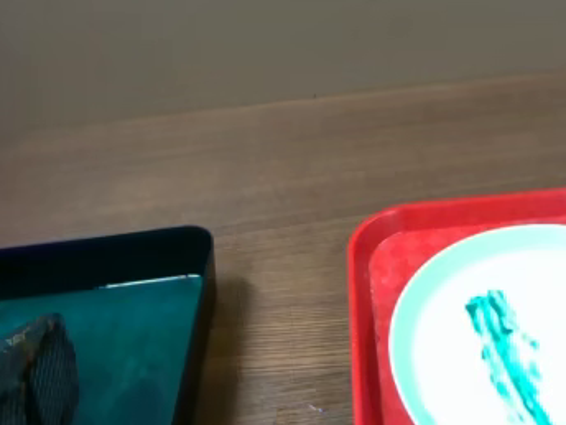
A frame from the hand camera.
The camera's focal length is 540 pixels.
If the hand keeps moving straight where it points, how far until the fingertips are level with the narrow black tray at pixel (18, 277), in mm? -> 212 millimetres forward.
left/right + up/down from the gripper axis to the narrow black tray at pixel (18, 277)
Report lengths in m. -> Aligning the claw with the narrow black tray at pixel (18, 277) in the gripper's frame takes 0.218 metres left and 0.160 metres down.
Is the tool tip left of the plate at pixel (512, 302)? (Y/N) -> Y
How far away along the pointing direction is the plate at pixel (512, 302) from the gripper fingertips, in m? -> Estimated 0.174 metres.
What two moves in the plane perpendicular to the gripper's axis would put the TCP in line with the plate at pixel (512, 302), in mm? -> Aligning the claw with the plate at pixel (512, 302) in gripper coordinates takes 100 millimetres right and 146 millimetres down.
